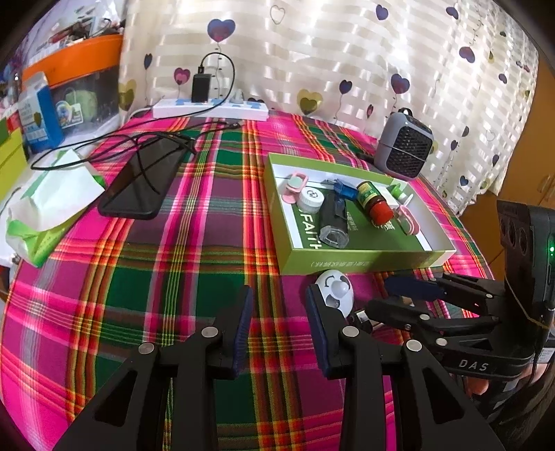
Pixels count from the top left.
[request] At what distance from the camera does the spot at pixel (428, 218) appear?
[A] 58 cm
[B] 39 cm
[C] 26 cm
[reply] C
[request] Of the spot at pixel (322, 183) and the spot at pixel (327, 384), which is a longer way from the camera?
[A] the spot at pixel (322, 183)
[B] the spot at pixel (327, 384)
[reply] A
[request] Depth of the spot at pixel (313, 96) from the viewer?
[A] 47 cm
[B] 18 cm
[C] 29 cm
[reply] A
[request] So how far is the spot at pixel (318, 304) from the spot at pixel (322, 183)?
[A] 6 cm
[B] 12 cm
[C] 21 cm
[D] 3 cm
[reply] C
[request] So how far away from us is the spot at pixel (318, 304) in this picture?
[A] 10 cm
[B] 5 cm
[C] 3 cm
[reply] A
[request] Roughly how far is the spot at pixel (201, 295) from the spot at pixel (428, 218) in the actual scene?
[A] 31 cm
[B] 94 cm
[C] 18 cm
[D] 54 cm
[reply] A
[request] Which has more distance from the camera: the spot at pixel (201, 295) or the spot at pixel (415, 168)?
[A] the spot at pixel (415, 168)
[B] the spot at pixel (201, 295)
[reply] A
